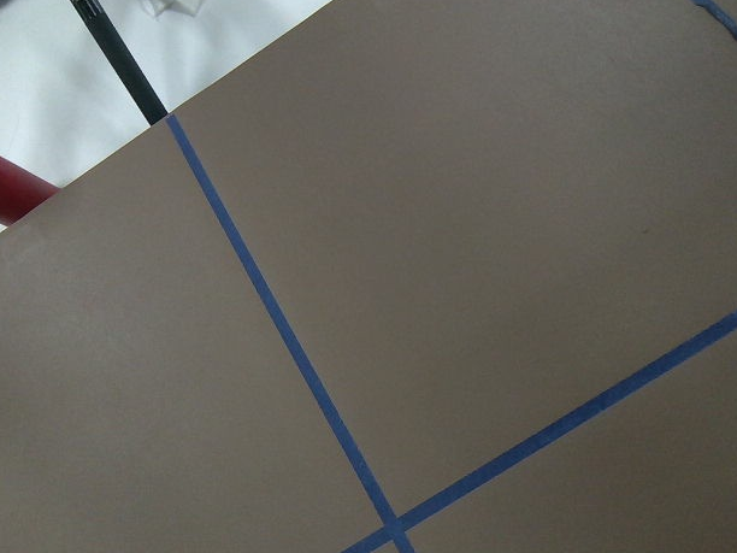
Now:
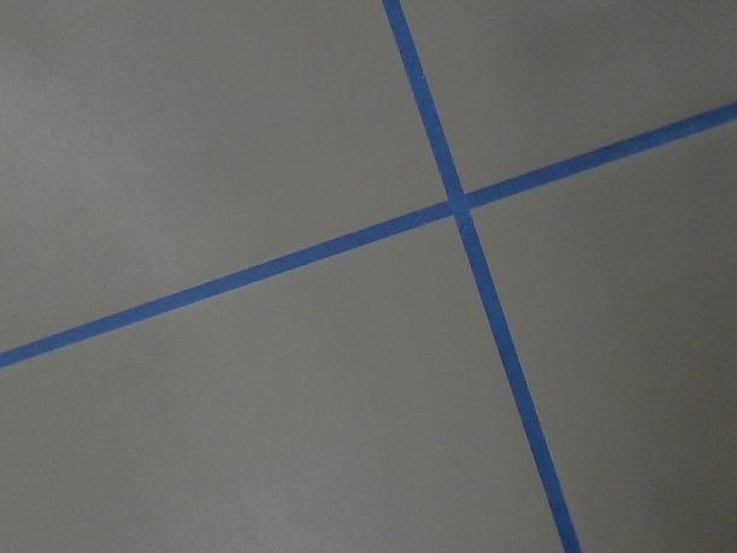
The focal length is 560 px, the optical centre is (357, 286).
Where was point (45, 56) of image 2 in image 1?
[39, 457]
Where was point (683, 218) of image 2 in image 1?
[591, 506]
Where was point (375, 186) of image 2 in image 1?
[319, 524]
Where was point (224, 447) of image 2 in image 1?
out of view
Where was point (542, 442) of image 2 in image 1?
out of view
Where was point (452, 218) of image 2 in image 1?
[391, 543]
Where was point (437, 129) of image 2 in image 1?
[361, 463]
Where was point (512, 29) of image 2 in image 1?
[402, 369]
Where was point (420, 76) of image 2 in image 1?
[338, 420]
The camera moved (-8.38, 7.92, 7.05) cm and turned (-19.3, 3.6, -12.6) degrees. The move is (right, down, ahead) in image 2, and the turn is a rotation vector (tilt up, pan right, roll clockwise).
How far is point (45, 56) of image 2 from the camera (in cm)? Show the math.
In image 1: (39, 457)
Lens distortion: small
With the camera's turn undone = (39, 457) rotated by (19.3, -3.6, 12.6) degrees = (-11, 190)
Shift in y = 190 − 56 = 134 px
Pixels from centre = 190 − 286 = -96 px
Depth = (focal length × move down − pixels from centre × move ahead) / shift = (560 × 7.92 − (-96) × 7.05) / 134 = (4435.2 − (-676.8)) / 134 = 5112 / 134 = 38.1 cm
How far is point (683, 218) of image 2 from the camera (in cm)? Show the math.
In image 1: (591, 506)
Lens distortion: small
With the camera's turn undone = (591, 506) rotated by (19.3, -3.6, 12.6) degrees = (506, 343)
Shift in x = 506 − 683 = -177 px
Pixels from centre = 506 − 357 = 149 px
Depth = (focal length × move right − pixels from centre × move ahead) / shift = (560 × (-8.38) − 149 × 7.05) / (-177) = (-4692.8 − 1050.45) / (-177) = -5743.25 / (-177) = 32.4 cm
